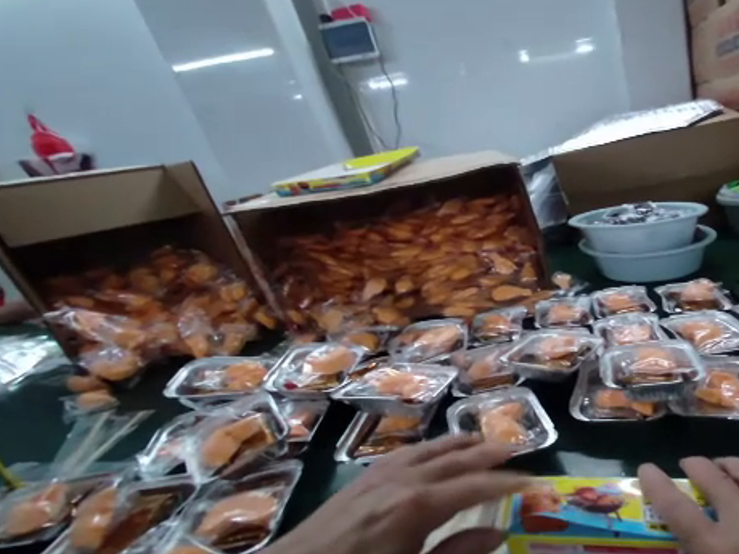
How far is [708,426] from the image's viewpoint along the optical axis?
0.466m

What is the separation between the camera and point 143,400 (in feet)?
3.329

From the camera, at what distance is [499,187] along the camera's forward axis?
1.112 meters

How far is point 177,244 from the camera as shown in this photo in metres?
1.421

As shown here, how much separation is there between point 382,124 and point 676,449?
2.085m

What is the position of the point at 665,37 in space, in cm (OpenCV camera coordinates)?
(102.3, -113.4, 155.5)

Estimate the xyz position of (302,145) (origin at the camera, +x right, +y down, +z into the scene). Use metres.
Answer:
(-0.237, -0.694, 2.171)

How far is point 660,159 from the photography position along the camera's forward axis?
5.058 ft

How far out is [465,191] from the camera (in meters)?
1.172

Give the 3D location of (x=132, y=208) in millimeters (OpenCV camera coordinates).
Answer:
(-442, -182, 1188)

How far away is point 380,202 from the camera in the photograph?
118.7cm

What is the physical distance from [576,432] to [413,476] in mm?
312

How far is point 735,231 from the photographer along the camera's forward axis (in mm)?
1084

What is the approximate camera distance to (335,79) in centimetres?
208.7
